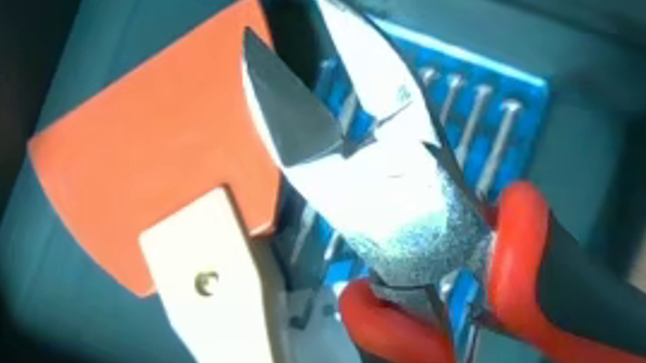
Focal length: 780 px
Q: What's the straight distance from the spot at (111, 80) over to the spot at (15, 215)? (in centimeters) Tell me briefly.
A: Around 5.8 cm.
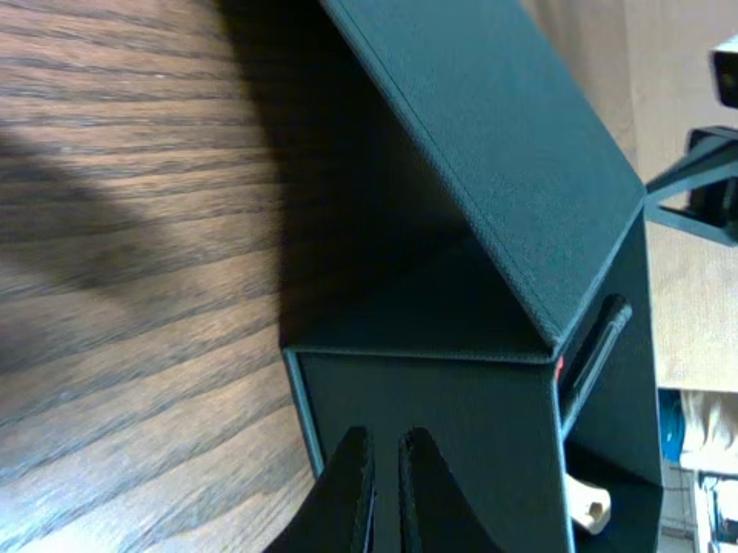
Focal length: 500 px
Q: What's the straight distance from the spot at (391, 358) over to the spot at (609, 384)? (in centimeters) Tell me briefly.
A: Around 22.0 cm.
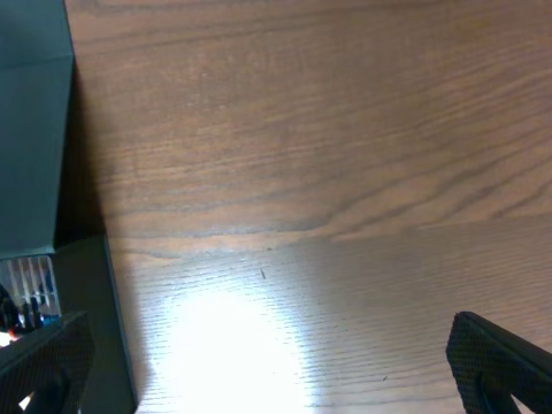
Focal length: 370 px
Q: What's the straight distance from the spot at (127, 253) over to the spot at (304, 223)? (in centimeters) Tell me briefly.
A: Around 17.0 cm.
